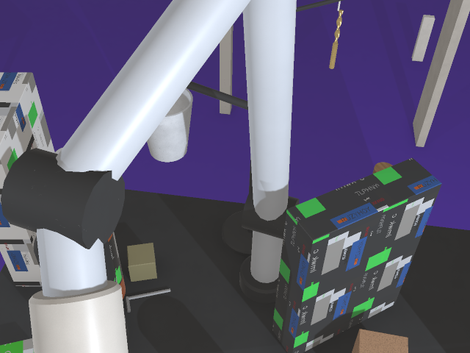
A string stretched from the hex key located at (143, 296) to the box located at (349, 253) would measure 36.4 cm.
From where the picture was taken, point (260, 159) is about 65.7 cm away.
From point (260, 159) to the block located at (142, 262) it is 33.8 cm.
By my estimate, point (21, 276) is 88.8 cm from the camera.
Point (264, 238) and point (252, 248) are 4.6 cm apart.
Between the box located at (349, 253) and the hex key located at (143, 296), the one that comes first in depth is the box.
